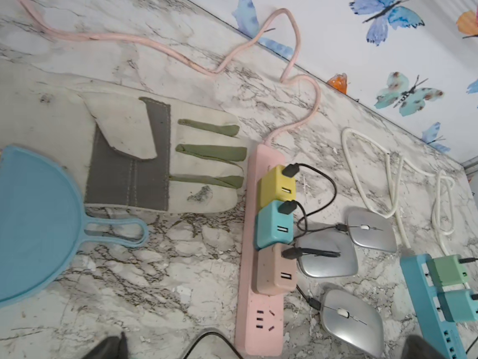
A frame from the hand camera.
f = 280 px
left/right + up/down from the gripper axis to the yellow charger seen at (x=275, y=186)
It's 1.8 cm right and 4.8 cm down in the gripper's frame.
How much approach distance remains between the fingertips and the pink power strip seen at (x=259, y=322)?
13.2 cm in the pointing direction.
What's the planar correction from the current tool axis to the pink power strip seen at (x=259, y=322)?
You'd move 0.1 cm right and 15.2 cm down.
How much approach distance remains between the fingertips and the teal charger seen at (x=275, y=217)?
17.6 cm in the pointing direction.
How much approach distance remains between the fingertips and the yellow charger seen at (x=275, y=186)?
20.6 cm in the pointing direction.
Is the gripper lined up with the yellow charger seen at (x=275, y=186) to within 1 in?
no
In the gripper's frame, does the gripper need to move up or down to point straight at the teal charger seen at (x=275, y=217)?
In the gripper's own frame, the vertical direction toward the teal charger seen at (x=275, y=217) is down.
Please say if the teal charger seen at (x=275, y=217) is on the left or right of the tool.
Going by the photo, right.
